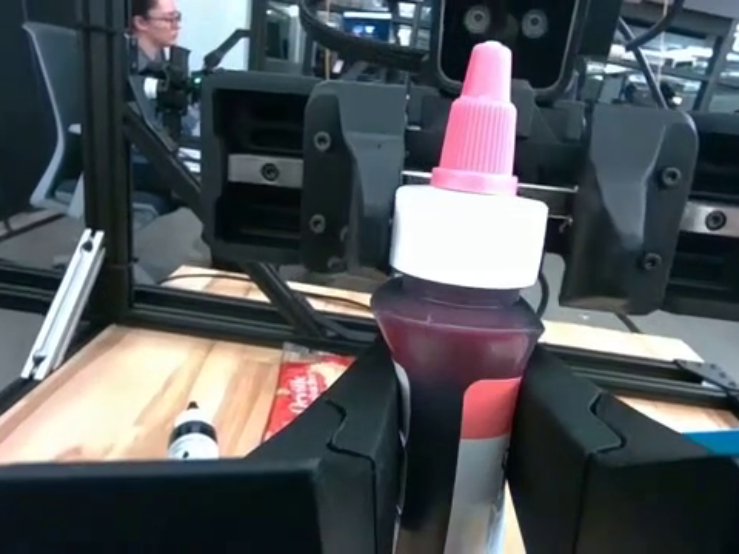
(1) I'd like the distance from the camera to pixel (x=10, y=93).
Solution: 281.3 centimetres
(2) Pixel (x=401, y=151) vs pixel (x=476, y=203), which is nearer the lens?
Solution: Pixel (x=476, y=203)
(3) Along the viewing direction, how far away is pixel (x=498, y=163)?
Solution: 8.0 centimetres
